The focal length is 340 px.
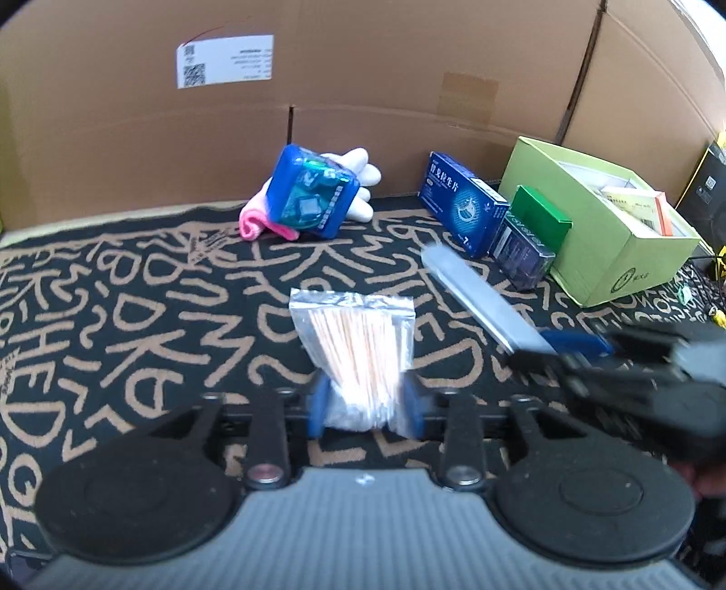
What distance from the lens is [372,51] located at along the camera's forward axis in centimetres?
24.4

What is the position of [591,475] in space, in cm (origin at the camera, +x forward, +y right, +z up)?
(5.1, 4.7, -3.8)

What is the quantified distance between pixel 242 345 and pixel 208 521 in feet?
0.487

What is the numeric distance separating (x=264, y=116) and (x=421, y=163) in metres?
0.172

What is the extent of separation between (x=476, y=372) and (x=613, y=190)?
14.94 inches

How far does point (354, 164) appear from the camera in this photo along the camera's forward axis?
29.6 centimetres

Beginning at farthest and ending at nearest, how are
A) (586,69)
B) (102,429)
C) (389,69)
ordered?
(586,69) > (389,69) > (102,429)

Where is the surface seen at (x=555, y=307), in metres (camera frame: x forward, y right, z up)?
(0.259, 0.165, -0.013)

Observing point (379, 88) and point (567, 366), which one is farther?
point (379, 88)

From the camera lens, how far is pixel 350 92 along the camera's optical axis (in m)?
0.268

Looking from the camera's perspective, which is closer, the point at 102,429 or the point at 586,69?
the point at 102,429

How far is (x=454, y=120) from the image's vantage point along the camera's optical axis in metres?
0.316

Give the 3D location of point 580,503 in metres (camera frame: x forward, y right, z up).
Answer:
(0.044, 0.040, -0.039)

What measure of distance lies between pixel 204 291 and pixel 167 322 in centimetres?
3.5

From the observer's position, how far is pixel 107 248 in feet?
0.728

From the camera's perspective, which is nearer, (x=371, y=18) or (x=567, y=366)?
(x=567, y=366)

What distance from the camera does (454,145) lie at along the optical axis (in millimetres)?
339

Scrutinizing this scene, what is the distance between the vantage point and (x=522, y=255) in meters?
0.261

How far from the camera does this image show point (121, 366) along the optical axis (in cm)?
15.5

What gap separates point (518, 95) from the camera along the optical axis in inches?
12.16

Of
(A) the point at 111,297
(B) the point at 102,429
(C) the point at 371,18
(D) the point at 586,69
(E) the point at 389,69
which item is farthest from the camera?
(D) the point at 586,69

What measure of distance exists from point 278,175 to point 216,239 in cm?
7.2

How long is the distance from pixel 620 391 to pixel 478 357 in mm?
106
